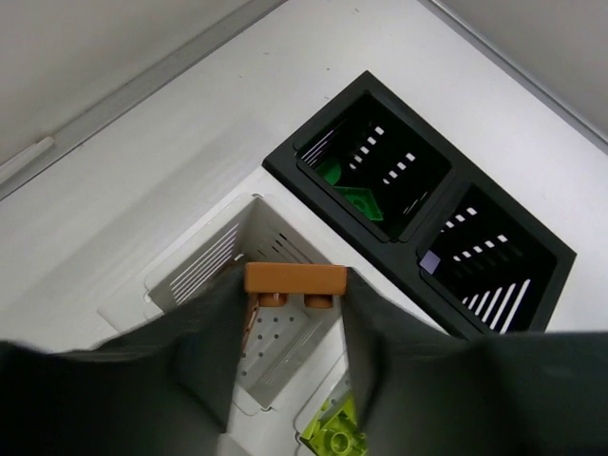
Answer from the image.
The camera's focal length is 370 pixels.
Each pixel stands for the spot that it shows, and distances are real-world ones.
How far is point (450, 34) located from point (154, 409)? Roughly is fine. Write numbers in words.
Twenty-two inches.
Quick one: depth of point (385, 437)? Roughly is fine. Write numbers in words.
Three inches.
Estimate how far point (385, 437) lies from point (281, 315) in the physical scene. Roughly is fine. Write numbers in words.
Nine inches.
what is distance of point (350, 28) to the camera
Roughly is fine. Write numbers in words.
Eighteen inches.
